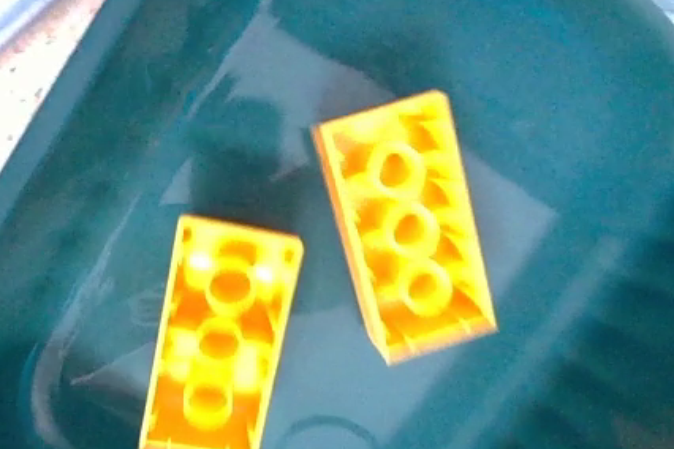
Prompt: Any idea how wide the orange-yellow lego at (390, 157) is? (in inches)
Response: 1.4 in

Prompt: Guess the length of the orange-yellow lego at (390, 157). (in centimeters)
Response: 6.5 cm

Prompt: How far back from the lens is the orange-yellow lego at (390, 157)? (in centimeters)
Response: 15.7 cm

